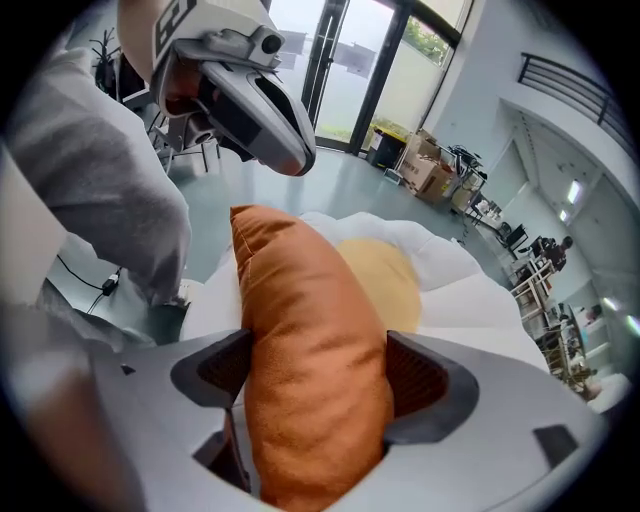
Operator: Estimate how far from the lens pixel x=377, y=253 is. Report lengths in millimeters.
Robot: 481mm
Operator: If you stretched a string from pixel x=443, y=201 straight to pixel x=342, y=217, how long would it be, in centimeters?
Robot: 245.2cm
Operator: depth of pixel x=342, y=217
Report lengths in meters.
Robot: 1.009m
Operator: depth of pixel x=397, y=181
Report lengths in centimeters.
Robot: 182.6cm
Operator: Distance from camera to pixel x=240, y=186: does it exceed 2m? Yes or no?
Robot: no
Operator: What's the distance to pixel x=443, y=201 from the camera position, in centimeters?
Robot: 211.2cm
